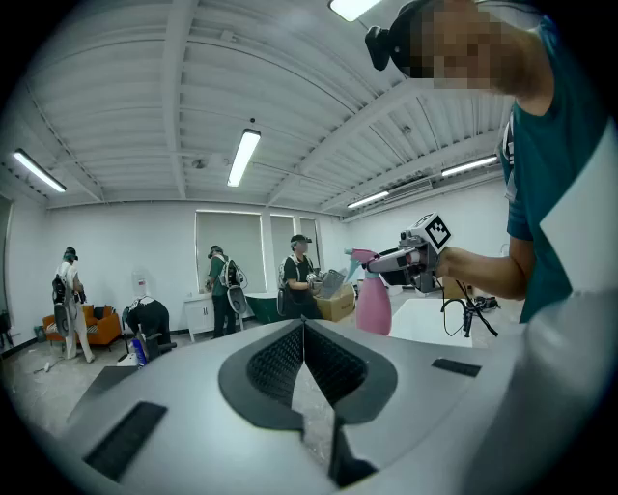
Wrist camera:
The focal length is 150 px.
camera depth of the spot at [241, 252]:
349.4 cm.
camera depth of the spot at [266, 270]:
377.0 cm.
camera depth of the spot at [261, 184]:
308.7 cm.
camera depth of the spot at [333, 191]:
395.3 cm.
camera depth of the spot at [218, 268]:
223.4 cm.
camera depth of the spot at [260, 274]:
371.8 cm.
